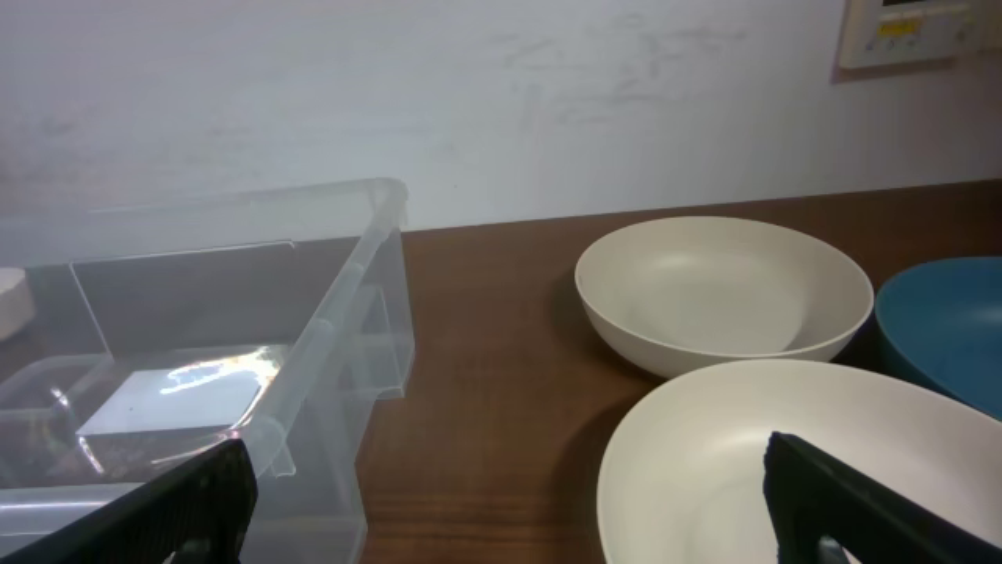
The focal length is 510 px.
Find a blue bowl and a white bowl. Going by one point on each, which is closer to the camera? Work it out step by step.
Blue bowl: at (941, 298), depth ≈ 36.9 cm
White bowl: at (711, 290), depth ≈ 43.9 cm
Comparison: 36.9 < 43.9
Closer: blue bowl
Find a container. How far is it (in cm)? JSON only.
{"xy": [216, 329], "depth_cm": 43.8}
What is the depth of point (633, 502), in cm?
24.7
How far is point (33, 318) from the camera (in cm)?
43.9
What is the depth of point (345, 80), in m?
0.566
